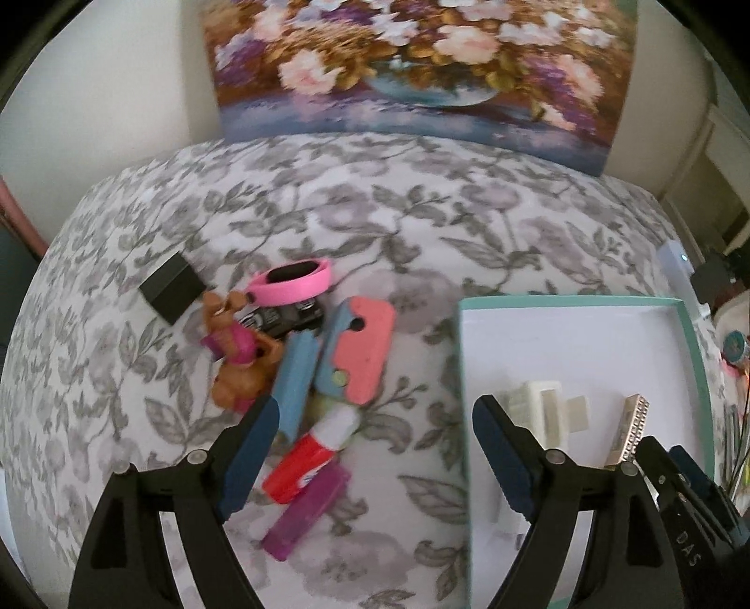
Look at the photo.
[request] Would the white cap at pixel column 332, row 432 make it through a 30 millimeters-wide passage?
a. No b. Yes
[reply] b
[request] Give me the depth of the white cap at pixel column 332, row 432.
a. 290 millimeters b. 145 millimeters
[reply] b
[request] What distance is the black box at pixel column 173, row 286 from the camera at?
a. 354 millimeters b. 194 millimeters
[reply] b
